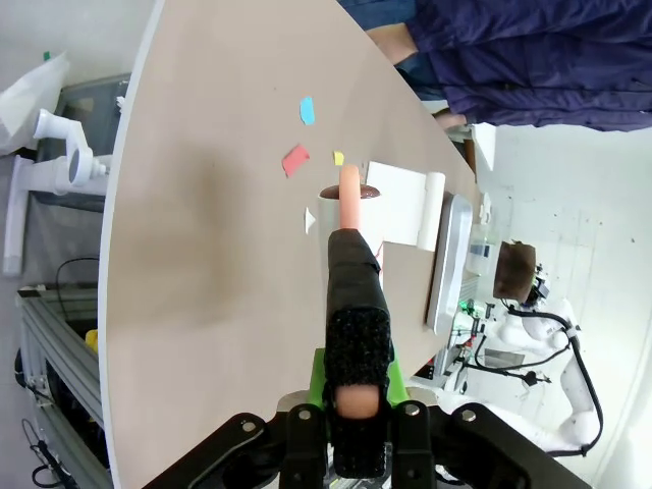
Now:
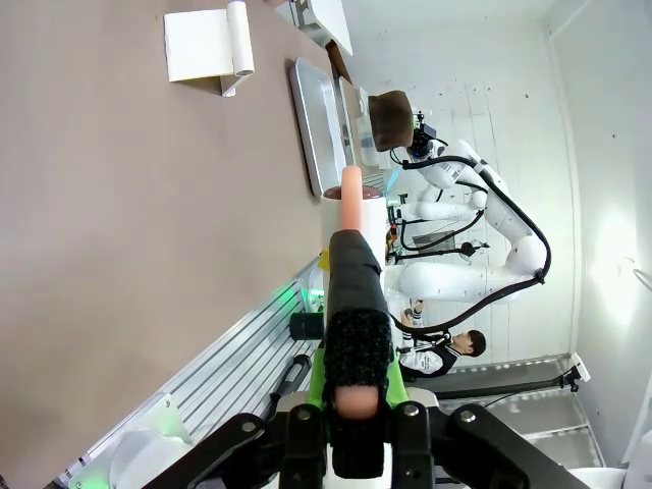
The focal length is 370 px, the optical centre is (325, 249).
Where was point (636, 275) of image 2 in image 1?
out of view
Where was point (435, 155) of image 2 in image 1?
[539, 308]
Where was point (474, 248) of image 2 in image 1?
[537, 379]
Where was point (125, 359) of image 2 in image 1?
hidden
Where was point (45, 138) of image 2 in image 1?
[254, 302]
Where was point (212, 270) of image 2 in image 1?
hidden
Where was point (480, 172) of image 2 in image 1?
[571, 337]
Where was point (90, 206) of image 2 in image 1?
[272, 360]
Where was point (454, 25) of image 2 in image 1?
[587, 150]
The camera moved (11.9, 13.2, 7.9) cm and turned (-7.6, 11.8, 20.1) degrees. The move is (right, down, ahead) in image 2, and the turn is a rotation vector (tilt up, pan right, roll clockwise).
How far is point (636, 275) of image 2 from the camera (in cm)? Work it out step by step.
In image 1: out of view, so can't triangulate
Depth by eye ≈ 197.5 cm
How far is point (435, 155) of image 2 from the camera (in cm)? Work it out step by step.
In image 1: (539, 308)
Lens distortion: too large to triangulate
Depth by eye ≈ 109.9 cm
